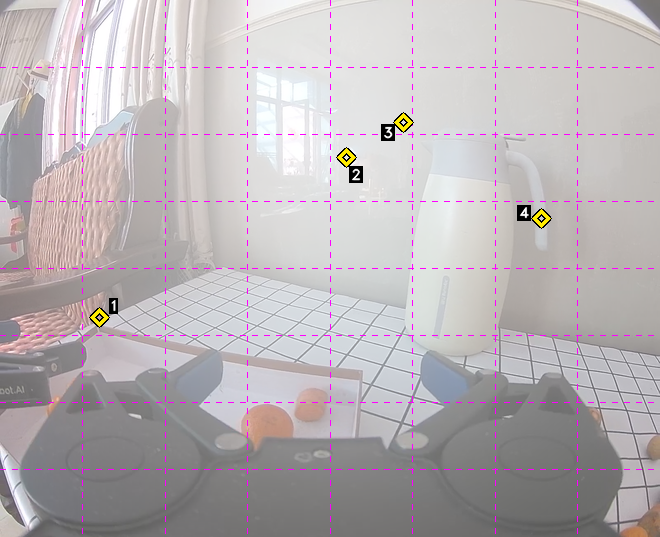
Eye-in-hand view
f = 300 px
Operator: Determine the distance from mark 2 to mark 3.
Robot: 11.5 cm or so.
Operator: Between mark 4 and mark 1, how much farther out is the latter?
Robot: It's 30.6 cm deeper.
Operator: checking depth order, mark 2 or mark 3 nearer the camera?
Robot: The nearer one is mark 3.
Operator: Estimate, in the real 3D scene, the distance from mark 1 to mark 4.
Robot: Roughly 83.5 cm in a straight line.
